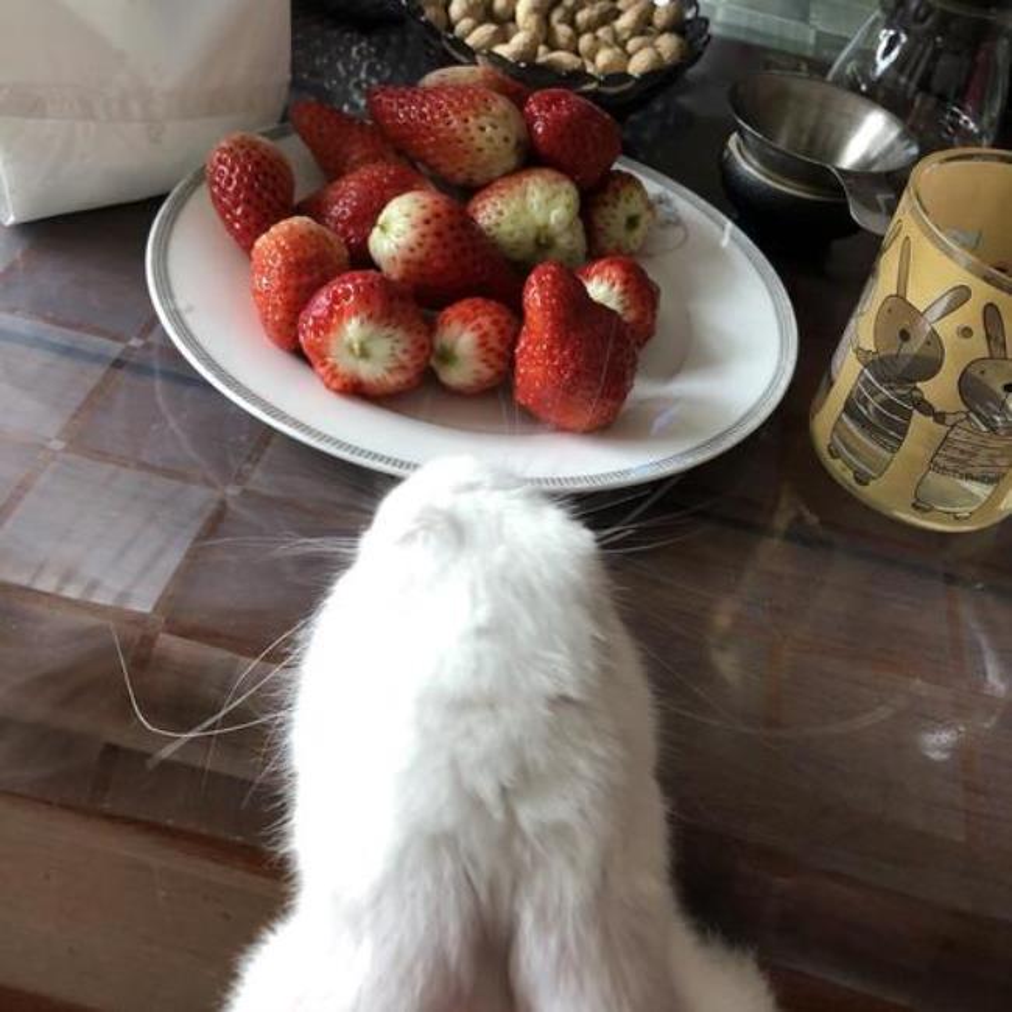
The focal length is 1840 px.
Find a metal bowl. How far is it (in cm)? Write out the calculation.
Position in the image: (825, 140)
Endpoints: (732, 87), (902, 184)
Apparent size = √((902 - 732)² + (184 - 87)²) = 196 px
Actual size ≈ 7.1 cm
Depth = focal length × actual size / apparent size = 1840 × 7.1 / 196 = 66.7 cm
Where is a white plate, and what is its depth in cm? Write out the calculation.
Position in the image: (405, 432)
Endpoints: (167, 329), (788, 371)
Apparent size = √((788 - 167)² + (371 - 329)²) = 622 px
Actual size ≈ 19.4 cm
Depth = focal length × actual size / apparent size = 1840 × 19.4 / 622 = 57.4 cm
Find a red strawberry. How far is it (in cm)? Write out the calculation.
Position in the image: (570, 354)
Endpoints: (548, 263), (590, 430)
Apparent size = √((590 - 548)² + (430 - 263)²) = 172 px
Actual size ≈ 5.2 cm
Depth = focal length × actual size / apparent size = 1840 × 5.2 / 172 = 55.6 cm
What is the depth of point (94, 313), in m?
0.578
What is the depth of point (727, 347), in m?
0.602
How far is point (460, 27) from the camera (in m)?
0.689
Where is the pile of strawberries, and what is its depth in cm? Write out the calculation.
Position in the image: (452, 245)
Endpoints: (209, 189), (657, 295)
Apparent size = √((657 - 209)² + (295 - 189)²) = 460 px
Actual size ≈ 14.7 cm
Depth = focal length × actual size / apparent size = 1840 × 14.7 / 460 = 58.8 cm
